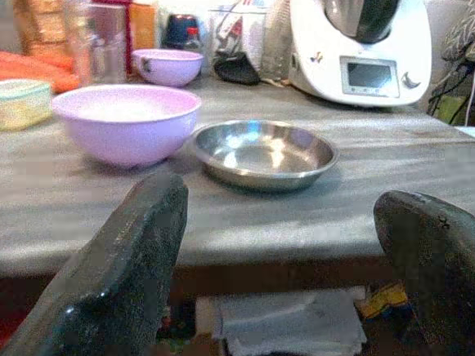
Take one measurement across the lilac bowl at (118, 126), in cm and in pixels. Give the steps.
Actual size: about 11.8 cm
Edges: (65, 126), (194, 126)
Size in pixels = 194 - 65 = 129 px
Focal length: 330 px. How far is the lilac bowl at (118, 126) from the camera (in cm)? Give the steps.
Distance from the camera = focal length * actual size / size in pixels = 330 * 11.8 / 129 = 30.2 cm
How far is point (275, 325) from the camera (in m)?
0.743
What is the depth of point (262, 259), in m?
0.262
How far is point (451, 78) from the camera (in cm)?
90.5
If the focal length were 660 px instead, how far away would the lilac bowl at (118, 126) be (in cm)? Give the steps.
Distance from the camera = focal length * actual size / size in pixels = 660 * 11.8 / 129 = 60.4 cm
